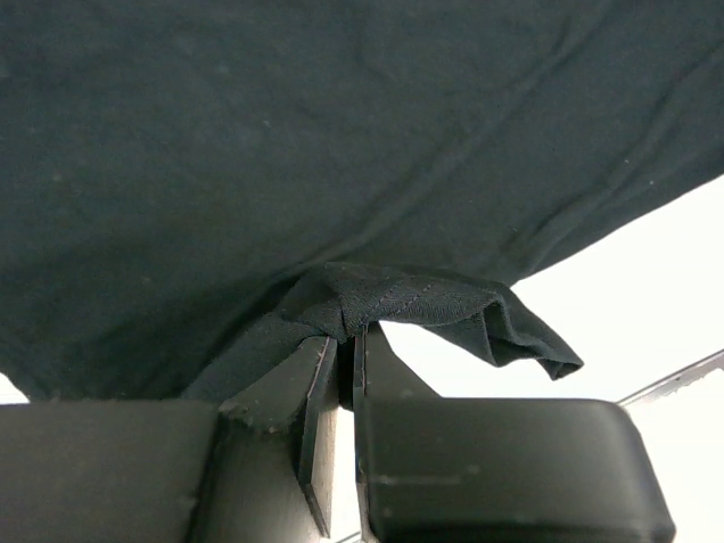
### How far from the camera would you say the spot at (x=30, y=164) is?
approx. 18.9 centimeters

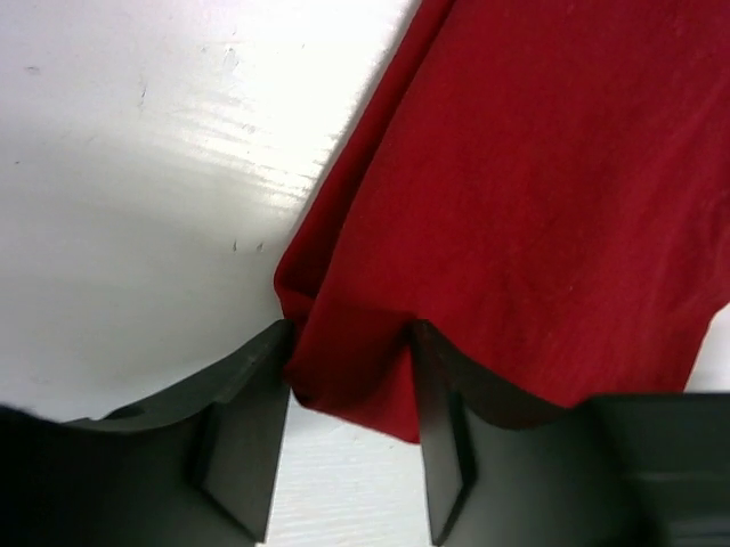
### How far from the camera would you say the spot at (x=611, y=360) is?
approx. 21.1 centimeters

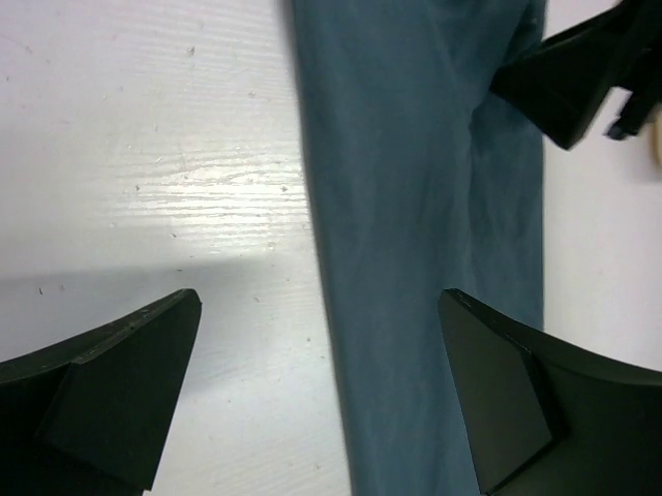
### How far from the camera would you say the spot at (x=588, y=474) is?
approx. 6.8 centimeters

